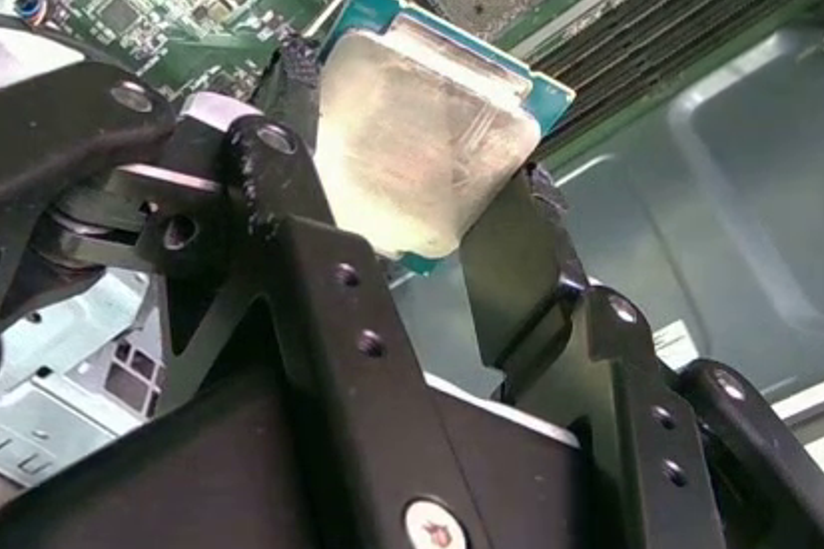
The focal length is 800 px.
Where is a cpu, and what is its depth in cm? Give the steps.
Location: (417, 140)
Opposite edges: (317, 84), (501, 185)
Apparent span = √((501 - 317)² + (185 - 84)²) = 210 px
Physical span ≈ 3.9 cm
Depth = focal length × physical span / apparent span = 800 × 3.9 / 210 = 14.9 cm
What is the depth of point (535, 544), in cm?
7.6
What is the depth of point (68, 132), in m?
0.092
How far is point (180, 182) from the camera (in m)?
0.107
